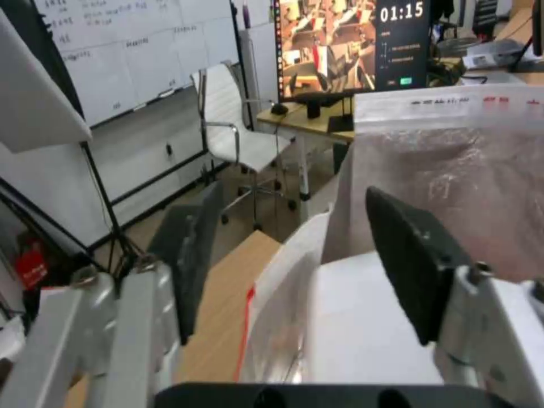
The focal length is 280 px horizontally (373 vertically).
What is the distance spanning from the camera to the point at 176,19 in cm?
252.6

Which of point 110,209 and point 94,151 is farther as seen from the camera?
point 94,151

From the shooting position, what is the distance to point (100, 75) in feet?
7.145

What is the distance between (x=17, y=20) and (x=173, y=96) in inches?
65.22

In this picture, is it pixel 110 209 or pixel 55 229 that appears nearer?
pixel 110 209

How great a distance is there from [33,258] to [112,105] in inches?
40.88

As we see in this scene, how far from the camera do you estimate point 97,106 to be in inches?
86.30

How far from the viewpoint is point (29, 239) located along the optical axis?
7.182 ft

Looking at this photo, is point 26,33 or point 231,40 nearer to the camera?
point 26,33

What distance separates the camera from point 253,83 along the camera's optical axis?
315.4cm

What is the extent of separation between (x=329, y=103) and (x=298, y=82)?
30.7 centimetres

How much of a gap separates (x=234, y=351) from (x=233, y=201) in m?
2.236

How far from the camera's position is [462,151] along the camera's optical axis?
11.11 inches

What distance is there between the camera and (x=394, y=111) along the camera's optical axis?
0.295 meters

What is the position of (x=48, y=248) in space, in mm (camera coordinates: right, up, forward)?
(-1765, -263, 2159)

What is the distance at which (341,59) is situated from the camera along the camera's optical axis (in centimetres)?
114.1

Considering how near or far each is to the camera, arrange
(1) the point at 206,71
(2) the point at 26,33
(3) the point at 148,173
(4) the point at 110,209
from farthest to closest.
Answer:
(3) the point at 148,173 > (1) the point at 206,71 > (4) the point at 110,209 > (2) the point at 26,33

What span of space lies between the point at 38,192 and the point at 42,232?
251 mm

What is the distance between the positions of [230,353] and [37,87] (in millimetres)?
1219

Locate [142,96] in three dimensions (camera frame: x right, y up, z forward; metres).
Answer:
(-1.130, 0.712, 2.407)

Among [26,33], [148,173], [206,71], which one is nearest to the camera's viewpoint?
[26,33]

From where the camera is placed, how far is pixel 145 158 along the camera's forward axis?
2695mm

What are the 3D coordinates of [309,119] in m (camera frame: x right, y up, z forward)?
(0.192, 0.320, 1.385)
